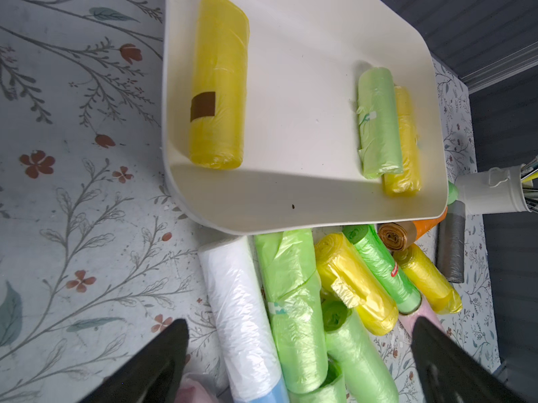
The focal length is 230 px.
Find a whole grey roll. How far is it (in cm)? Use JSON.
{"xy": [450, 262], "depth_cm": 41.1}
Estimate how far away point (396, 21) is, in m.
0.304
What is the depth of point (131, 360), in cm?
7.1
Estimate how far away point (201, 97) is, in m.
0.178
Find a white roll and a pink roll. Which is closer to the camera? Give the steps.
White roll: pixel (243, 329), depth ≈ 17.6 cm
Pink roll: pixel (407, 319), depth ≈ 31.9 cm
Depths: 17.6 < 31.9
Closer to the camera: white roll
